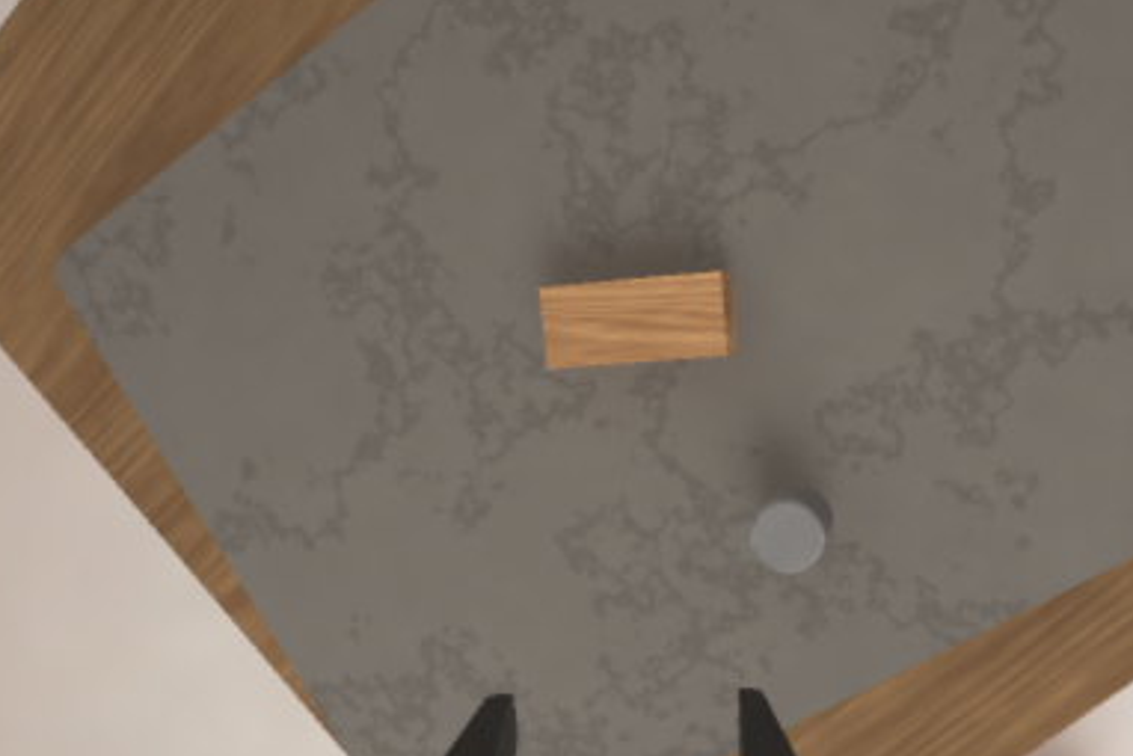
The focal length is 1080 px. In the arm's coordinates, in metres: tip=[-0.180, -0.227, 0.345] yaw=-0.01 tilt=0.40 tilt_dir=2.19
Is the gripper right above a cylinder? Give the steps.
Cylinder: pixel (793, 529)
Going straight down, the gripper lands at: (860, 433)
Error right in the picture ≈ -0.024 m
Error up in the picture ≈ -0.034 m
Picture right, in the arm's axes = (cos(yaw), sin(yaw)) = (cos(-0.01), sin(-0.01)) = (1.000, -0.010)
Picture up, in the arm's axes = (-sin(yaw), cos(yaw)) = (0.010, 1.000)
Move = error right × picture right + error up × picture up = -0.024 × (1.000, -0.010) + (-0.034) × (0.010, 1.000) = (-0.024, -0.034) m
Goal = tip + move = (-0.180, -0.227) + (-0.024, -0.034) = (-0.204, -0.261) m
Distance to move = √((-0.024)² + (-0.034)²) = 0.042 m
Lined up (within 0.02 m)? 0.042 ≥ 0.02, so no
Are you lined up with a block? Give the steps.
Block: pixel (639, 321)
Going straight down, the gripper lands at: (860, 433)
Error right in the picture ≈ -0.089 m
Error up in the picture ≈ 0.047 m
Picture right, in the arm's axes = (cos(yaw), sin(yaw)) = (cos(-0.01), sin(-0.01)) = (1.000, -0.010)
Picture up, in the arm's axes = (-sin(yaw), cos(yaw)) = (0.010, 1.000)
Move = error right × picture right + error up × picture up = -0.089 × (1.000, -0.010) + 0.047 × (0.010, 1.000) = (-0.089, 0.048) m
Goal = tip + move = (-0.180, -0.227) + (-0.089, 0.048) = (-0.269, -0.179) m
Distance to move = √((-0.089)² + 0.048²) = 0.101 m
Lined up (within 0.02 m)? 0.101 ≥ 0.02, so no
